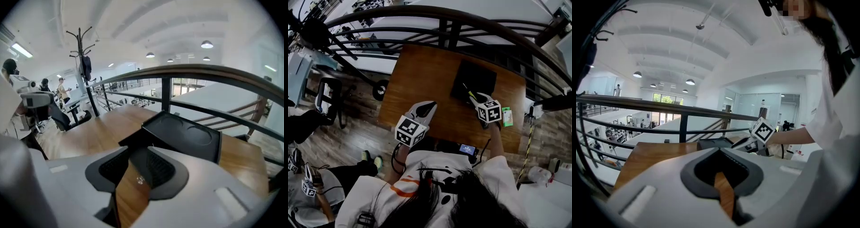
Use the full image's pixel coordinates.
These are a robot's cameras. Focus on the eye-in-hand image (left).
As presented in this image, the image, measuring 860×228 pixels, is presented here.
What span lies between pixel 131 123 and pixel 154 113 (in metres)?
0.18

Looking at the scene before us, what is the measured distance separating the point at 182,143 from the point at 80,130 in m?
0.55

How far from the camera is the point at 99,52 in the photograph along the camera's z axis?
2.97 metres

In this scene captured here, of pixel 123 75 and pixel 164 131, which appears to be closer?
pixel 164 131

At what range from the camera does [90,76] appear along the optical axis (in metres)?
0.66

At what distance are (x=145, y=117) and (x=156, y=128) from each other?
0.21 m

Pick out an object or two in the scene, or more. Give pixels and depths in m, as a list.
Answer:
- container (183,134): 0.209 m

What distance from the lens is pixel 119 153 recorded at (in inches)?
2.97

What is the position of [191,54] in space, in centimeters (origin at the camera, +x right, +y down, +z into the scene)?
(329.1, -380.7, 330.9)

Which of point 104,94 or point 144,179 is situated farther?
point 104,94

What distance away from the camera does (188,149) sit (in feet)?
0.53

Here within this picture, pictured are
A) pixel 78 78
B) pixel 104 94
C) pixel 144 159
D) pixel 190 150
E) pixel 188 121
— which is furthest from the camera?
pixel 104 94

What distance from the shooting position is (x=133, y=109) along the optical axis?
565 millimetres

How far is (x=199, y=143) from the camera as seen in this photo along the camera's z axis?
170 millimetres

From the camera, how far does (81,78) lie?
0.61 m

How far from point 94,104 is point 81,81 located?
32.3 centimetres

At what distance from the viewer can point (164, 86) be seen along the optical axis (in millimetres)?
463

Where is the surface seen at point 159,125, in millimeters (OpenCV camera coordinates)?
(64, 43, 262)
